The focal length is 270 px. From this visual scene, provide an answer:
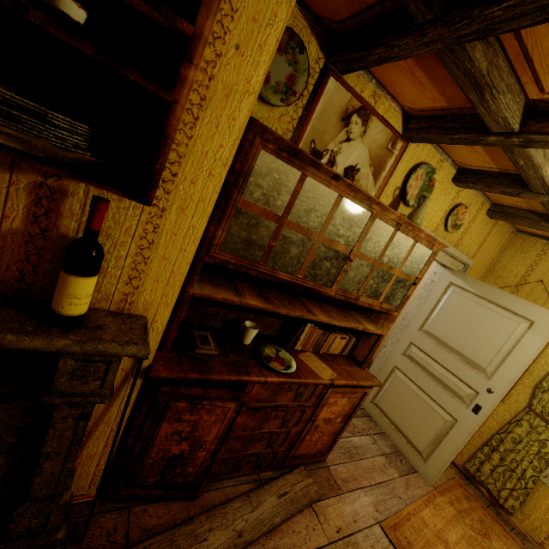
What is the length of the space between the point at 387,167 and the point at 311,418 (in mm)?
2051

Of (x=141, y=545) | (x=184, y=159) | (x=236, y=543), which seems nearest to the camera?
(x=184, y=159)

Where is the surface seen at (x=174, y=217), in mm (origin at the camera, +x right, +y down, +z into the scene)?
(-405, -231, 1112)

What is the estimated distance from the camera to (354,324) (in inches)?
84.4

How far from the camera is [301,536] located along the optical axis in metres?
1.88

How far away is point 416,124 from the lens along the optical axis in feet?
6.61

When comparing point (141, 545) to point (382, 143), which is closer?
point (141, 545)

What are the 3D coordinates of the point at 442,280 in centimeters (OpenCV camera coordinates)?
(198, 8, 325)

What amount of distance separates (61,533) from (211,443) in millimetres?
764

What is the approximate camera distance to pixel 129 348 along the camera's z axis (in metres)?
1.03

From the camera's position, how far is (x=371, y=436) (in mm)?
3229

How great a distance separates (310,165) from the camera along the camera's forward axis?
4.53 feet

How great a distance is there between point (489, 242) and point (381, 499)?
120 inches

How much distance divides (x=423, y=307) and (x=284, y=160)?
2.86 m

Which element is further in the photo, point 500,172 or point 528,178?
point 500,172

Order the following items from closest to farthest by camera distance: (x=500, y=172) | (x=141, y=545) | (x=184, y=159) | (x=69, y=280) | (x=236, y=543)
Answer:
(x=69, y=280) → (x=184, y=159) → (x=141, y=545) → (x=236, y=543) → (x=500, y=172)

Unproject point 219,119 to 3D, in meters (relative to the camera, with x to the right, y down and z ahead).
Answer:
(-0.21, -0.58, 1.03)

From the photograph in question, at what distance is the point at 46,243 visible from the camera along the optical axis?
3.17ft

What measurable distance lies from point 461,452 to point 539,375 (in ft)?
4.28

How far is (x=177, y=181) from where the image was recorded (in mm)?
1061

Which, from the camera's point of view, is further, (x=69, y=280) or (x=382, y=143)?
(x=382, y=143)

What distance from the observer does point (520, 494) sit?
112 inches

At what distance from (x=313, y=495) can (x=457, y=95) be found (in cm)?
293
